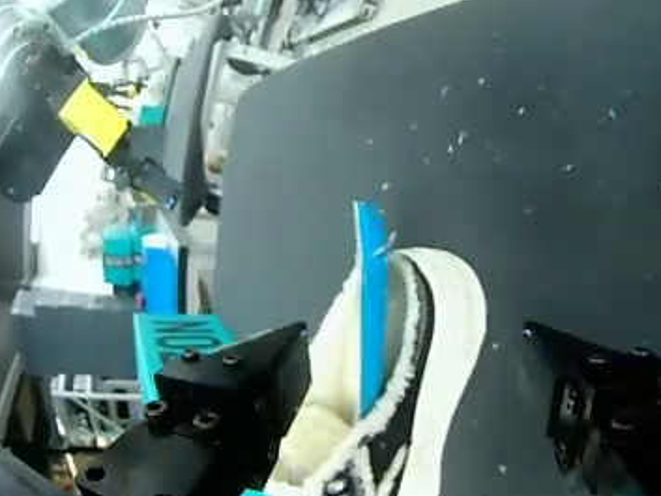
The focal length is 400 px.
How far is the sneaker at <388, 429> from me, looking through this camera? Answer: 19 cm
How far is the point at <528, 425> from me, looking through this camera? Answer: 18 cm
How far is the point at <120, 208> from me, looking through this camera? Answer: 508 cm
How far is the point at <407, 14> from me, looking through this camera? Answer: 137 cm
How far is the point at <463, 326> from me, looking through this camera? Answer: 20 cm
